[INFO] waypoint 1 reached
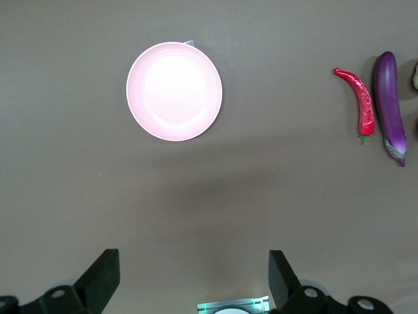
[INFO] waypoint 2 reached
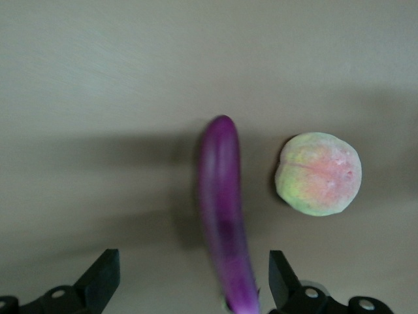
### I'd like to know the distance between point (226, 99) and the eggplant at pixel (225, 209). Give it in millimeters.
about 102 millimetres

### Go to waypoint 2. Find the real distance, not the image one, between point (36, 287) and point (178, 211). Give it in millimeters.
about 137 millimetres

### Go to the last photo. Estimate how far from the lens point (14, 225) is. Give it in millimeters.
about 205 millimetres

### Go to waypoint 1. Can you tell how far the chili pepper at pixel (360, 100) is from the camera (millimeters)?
about 535 millimetres

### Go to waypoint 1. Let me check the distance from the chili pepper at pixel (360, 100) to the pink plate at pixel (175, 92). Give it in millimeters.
about 395 millimetres

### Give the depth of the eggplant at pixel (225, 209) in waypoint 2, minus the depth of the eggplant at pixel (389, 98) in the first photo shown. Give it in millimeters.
-285 millimetres

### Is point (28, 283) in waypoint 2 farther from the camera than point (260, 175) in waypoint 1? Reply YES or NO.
NO

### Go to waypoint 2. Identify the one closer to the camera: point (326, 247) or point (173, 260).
point (173, 260)

